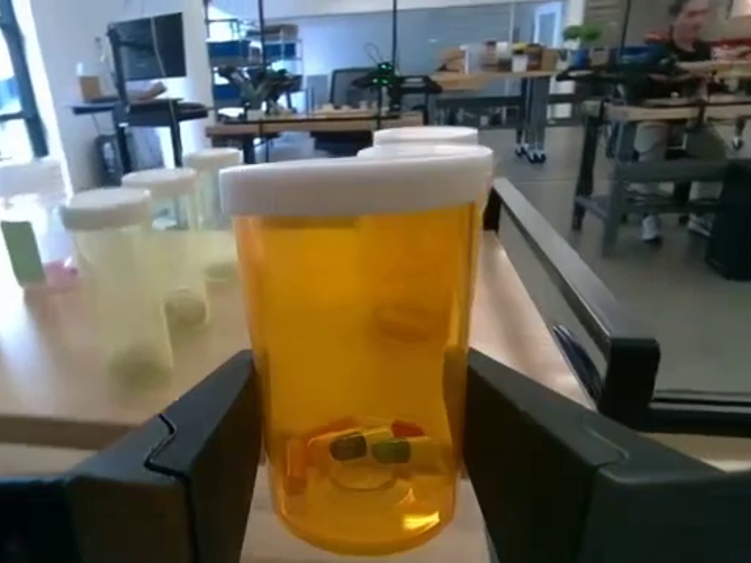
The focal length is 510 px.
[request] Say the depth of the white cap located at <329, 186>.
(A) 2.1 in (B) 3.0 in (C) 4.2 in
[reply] B
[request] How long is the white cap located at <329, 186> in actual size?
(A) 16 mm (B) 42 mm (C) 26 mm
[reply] B
